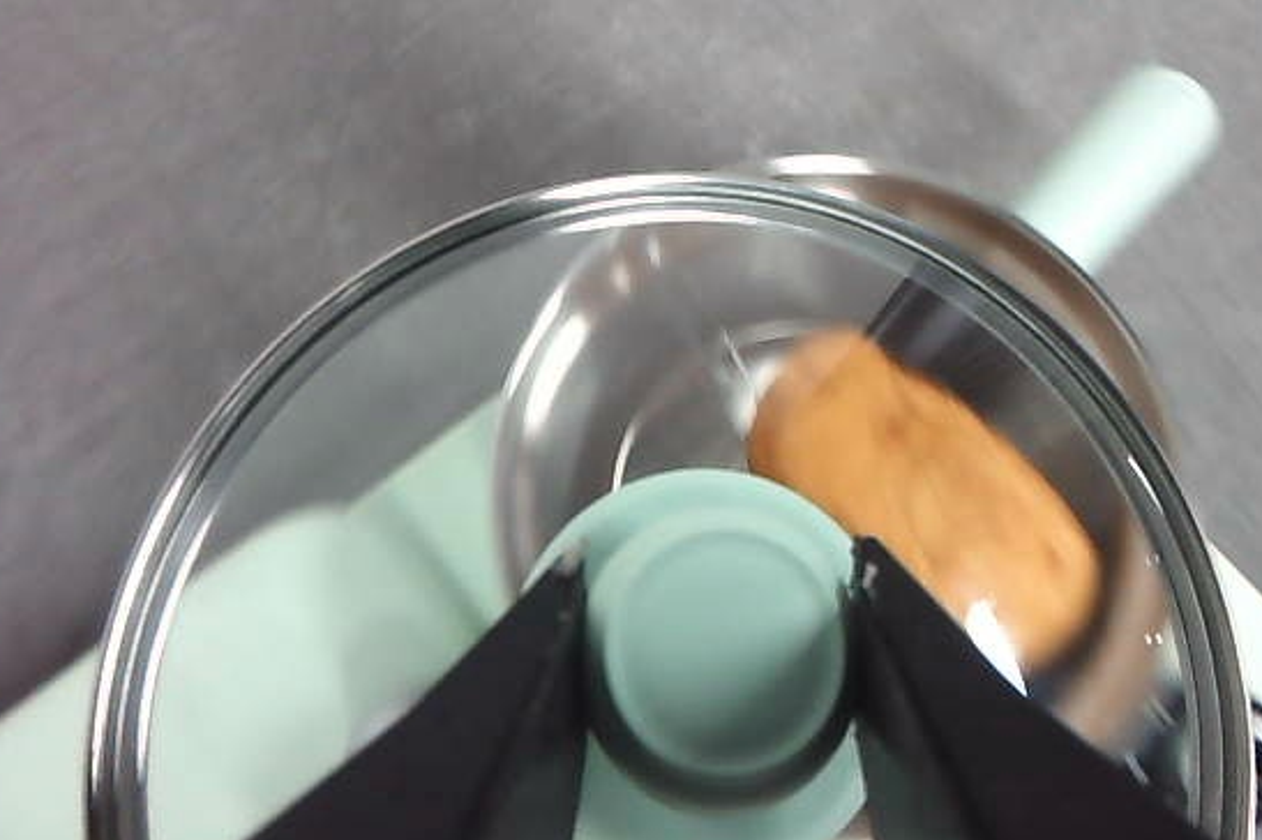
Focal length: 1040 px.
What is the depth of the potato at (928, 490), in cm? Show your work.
Physical size ≈ 6.5 cm
Opposite edges: (773, 369), (1091, 617)
Apparent size = sqrt((1091 - 773)^2 + (617 - 369)^2) = 403 px
Depth = focal length * physical size / apparent size = 1040 * 6.5 / 403 = 16.8 cm
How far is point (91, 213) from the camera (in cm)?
40.7
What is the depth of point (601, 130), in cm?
42.5
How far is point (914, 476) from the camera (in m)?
0.179
